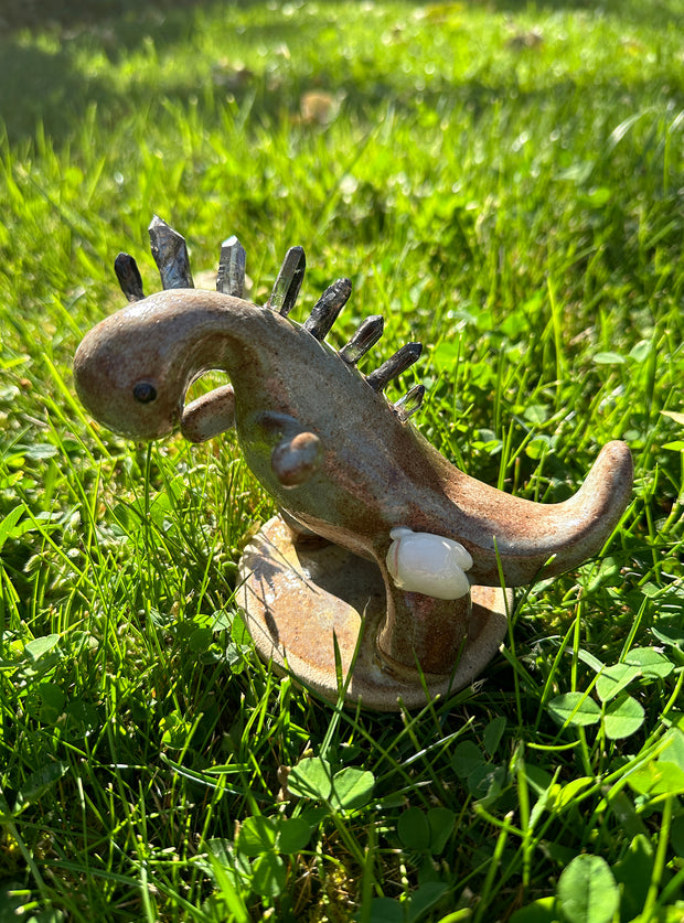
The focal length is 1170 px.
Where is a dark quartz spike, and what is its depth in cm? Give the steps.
Pixel: (170, 255)
Edges: (156, 215), (182, 288)
Size in pixels = sqrt((182 - 156)**2 + (288 - 215)**2) = 77 px
Real size ~ 1.9 cm
Distance = focal length * real size / size in pixels = 1170 * 1.9 / 77 = 28.9 cm
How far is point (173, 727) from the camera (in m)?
0.306
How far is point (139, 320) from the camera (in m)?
0.273
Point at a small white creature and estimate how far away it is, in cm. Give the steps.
Pixel: (428, 564)
Edges: (389, 546), (469, 583)
Size in pixels = sqrt((469 - 389)**2 + (583 - 546)**2) = 88 px
Real size ~ 2.1 cm
Distance = focal length * real size / size in pixels = 1170 * 2.1 / 88 = 27.9 cm
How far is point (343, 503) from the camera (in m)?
0.292
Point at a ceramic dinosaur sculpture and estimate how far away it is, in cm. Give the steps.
Pixel: (339, 479)
Edges: (118, 276), (502, 629)
Size in pixels = sqrt((502 - 118)**2 + (629 - 276)**2) = 522 px
Real size ~ 13.2 cm
Distance = focal length * real size / size in pixels = 1170 * 13.2 / 522 = 29.6 cm
